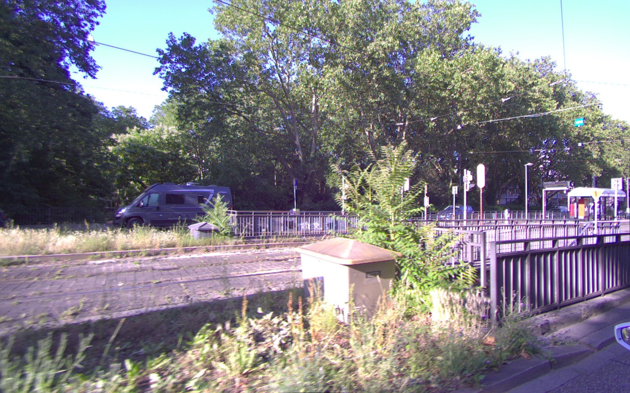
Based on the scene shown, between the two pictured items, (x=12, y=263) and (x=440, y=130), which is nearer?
(x=12, y=263)

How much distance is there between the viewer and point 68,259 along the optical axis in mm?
8308

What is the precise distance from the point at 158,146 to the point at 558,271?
175 feet

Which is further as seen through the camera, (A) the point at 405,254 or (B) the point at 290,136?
(B) the point at 290,136

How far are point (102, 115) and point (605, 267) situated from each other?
74.8 metres

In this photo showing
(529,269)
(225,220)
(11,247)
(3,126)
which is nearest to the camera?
(529,269)

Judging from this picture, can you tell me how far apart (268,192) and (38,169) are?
15.3m

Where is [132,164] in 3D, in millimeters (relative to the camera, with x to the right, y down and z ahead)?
(-26529, -4774, 46387)

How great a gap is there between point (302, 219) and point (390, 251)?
1132cm

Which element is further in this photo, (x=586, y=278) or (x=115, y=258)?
(x=115, y=258)

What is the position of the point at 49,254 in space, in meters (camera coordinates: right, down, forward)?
(-6.90, 1.38, 8.33)

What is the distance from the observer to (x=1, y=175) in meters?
19.0

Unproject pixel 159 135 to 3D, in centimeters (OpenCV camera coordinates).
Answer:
(-2452, -951, 5017)

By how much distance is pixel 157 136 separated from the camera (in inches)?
1946

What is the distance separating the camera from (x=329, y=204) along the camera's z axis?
3013cm

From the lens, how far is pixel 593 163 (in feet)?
150

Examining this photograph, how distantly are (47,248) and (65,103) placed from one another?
48.5ft

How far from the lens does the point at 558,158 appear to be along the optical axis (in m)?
43.8

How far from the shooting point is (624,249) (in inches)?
220

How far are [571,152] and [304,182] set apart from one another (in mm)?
46225

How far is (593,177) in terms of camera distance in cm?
5533

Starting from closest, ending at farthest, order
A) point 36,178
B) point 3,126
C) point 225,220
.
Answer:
point 225,220 < point 3,126 < point 36,178

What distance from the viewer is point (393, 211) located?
14.9 feet
